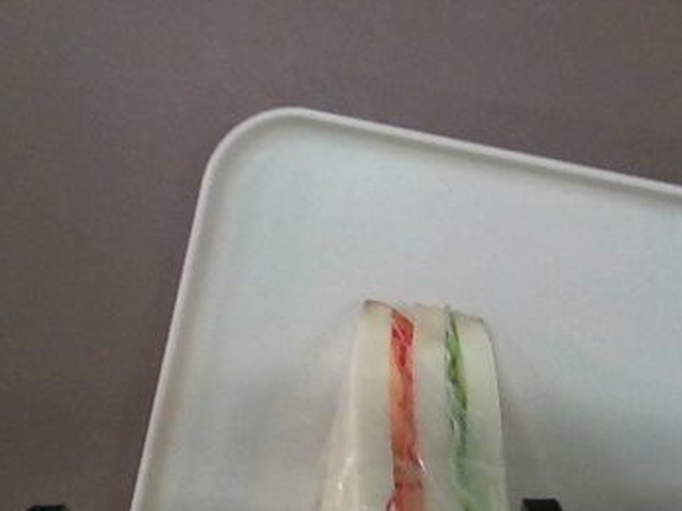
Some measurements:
The spot at (337, 464) from the tray seen at (659, 280), distance?
(A) 21.9 centimetres (B) 8.2 centimetres (C) 35.9 centimetres (D) 13.4 centimetres
Answer: D
I'm trying to figure out if the spot at (411, 52) or the spot at (466, 362) is closer to the camera. Which?
(A) the spot at (411, 52) (B) the spot at (466, 362)
Answer: B
How far apart are the spot at (148, 354) and the spot at (411, 52) in real space, point to point?
(A) 10.1 centimetres (B) 15.4 centimetres (C) 23.6 centimetres
Answer: B
Between the spot at (337, 464) and the spot at (148, 354), which is further from where the shot was taken?
(A) the spot at (148, 354) (B) the spot at (337, 464)
Answer: A
Is the camera more than 15 centimetres away from the spot at (547, 413)?
(A) Yes (B) No
Answer: A
Find the distance between the tray seen at (659, 280) and the camera.
(A) 117.7 centimetres (B) 243.6 centimetres (C) 56.9 centimetres (D) 27.5 centimetres
Answer: D
Where along the depth axis is the spot at (433, 152), counting from the camera?
(A) 7.8 centimetres (B) 14.9 centimetres (C) 4.1 centimetres (D) 28.3 centimetres
Answer: D
Between the spot at (590, 335) and the spot at (433, 152), how far is it?
(A) 27.3 centimetres (B) 5.0 centimetres (C) 15.5 centimetres (D) 8.8 centimetres
Answer: D
